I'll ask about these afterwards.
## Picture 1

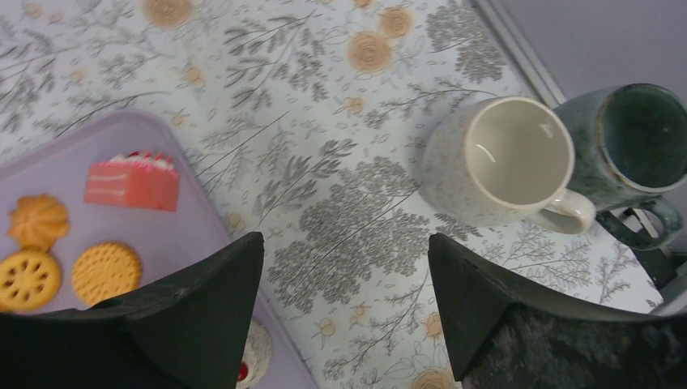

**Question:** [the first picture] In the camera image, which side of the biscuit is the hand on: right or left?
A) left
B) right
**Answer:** B) right

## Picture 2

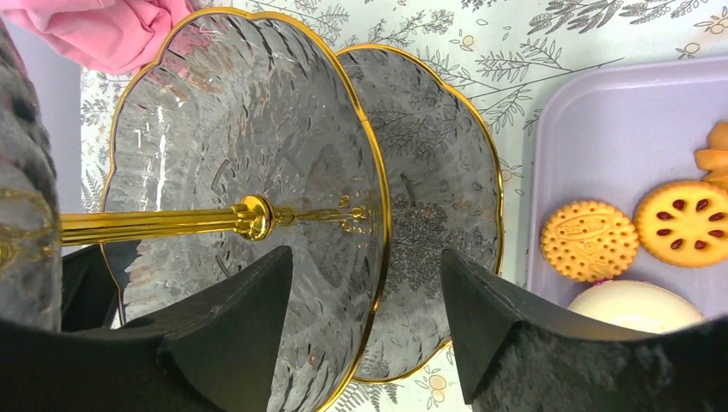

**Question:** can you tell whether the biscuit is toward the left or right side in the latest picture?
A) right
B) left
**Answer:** A) right

